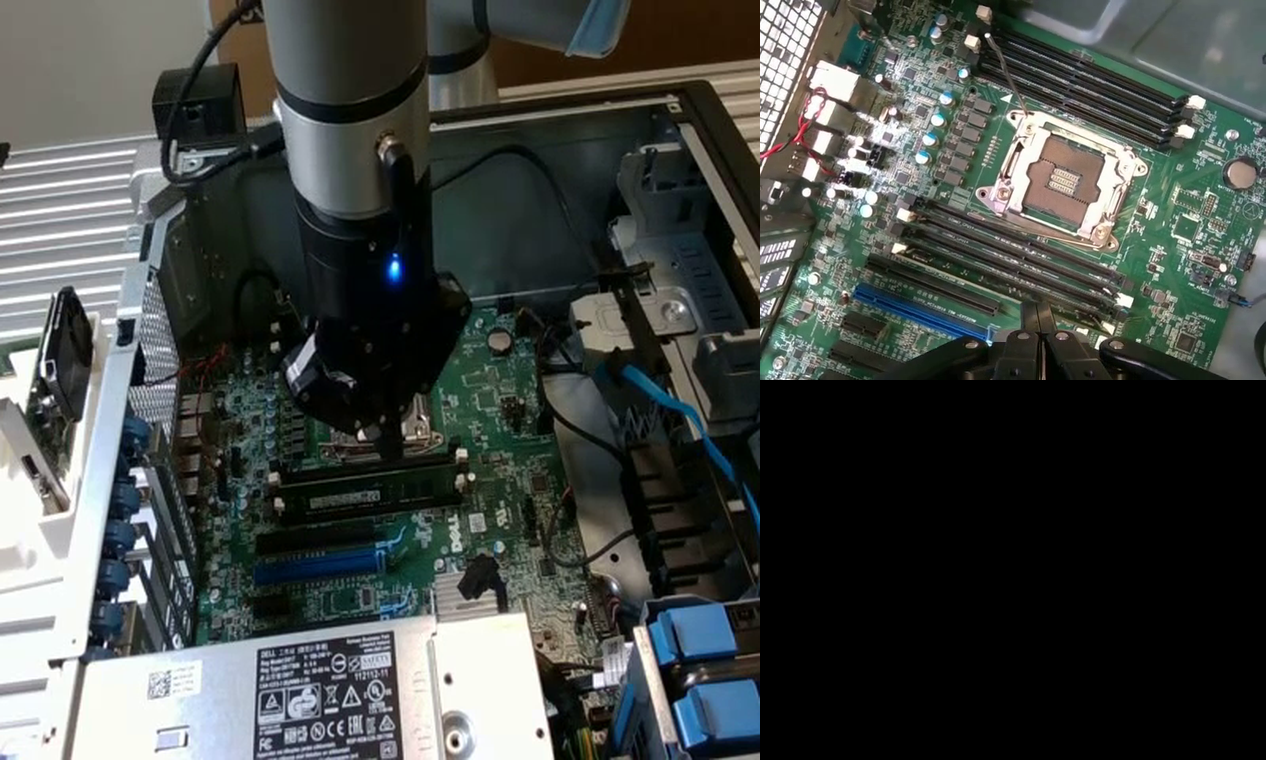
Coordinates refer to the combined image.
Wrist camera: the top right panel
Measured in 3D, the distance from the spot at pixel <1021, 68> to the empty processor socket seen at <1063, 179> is 8.0 cm.
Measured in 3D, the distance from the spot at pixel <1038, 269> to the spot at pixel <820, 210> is 15.0 cm.
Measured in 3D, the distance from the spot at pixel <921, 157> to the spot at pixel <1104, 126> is 12.3 cm.
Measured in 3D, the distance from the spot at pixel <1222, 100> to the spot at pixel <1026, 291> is 18.8 cm.
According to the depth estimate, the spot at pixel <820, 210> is 20.6 cm from the camera.
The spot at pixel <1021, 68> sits 20.8 cm from the camera.
